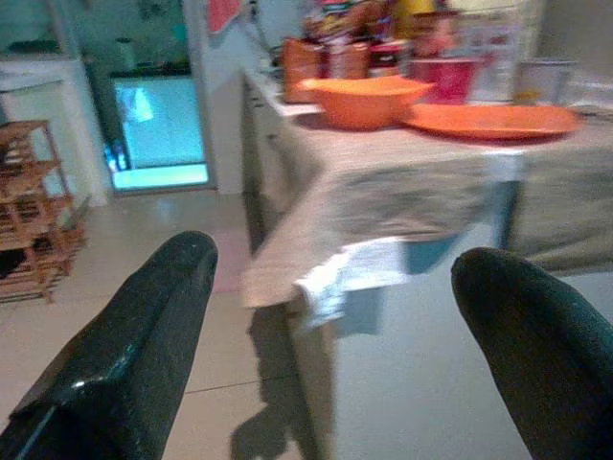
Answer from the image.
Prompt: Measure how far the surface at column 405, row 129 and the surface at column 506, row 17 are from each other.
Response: Around 0.371 m

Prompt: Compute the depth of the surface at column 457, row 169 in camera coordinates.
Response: Around 0.422 m

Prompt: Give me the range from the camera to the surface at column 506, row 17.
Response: Around 0.704 m

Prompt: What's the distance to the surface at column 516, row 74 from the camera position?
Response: Around 0.631 m

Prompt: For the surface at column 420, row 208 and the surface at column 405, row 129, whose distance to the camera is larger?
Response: The surface at column 405, row 129

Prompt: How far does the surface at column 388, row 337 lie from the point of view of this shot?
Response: Around 0.540 m

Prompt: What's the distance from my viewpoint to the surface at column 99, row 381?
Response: Around 0.054 m

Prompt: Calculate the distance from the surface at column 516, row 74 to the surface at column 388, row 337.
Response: Around 0.471 m

